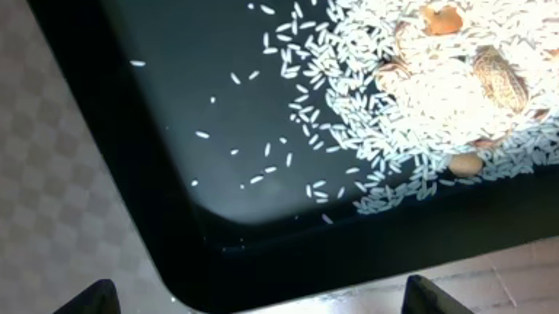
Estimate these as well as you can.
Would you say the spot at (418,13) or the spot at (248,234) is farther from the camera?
the spot at (248,234)

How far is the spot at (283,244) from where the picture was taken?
approximately 236 millimeters

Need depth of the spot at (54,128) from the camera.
approximately 231 millimeters

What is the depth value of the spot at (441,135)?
approximately 211 millimeters

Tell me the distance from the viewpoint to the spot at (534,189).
approximately 207 millimeters

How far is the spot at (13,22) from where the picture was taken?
approximately 216 millimeters

